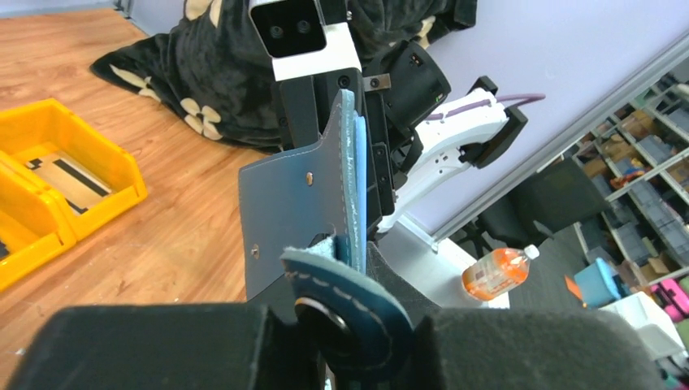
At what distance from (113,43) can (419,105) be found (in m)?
0.77

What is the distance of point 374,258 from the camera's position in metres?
0.12

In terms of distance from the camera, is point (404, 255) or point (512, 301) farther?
point (512, 301)

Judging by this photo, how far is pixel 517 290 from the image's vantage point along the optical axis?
9.409ft

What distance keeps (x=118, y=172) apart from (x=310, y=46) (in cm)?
44.6

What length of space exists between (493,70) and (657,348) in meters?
3.44

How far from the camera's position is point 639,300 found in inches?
118.40

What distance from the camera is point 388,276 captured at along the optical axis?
3.97 inches

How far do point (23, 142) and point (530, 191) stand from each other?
9.190 feet

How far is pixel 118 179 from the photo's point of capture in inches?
20.92

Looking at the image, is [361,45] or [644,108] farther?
[644,108]

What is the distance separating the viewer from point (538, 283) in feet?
10.40

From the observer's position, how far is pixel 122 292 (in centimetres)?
46.8

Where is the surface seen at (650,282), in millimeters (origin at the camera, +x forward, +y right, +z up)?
(3666, 3170, -885)

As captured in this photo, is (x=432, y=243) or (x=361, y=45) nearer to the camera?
(x=361, y=45)

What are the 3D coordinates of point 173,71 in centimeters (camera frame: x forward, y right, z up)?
(70.2, -35.8, 25.6)

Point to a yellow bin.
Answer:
(114, 158)

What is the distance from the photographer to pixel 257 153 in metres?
0.80
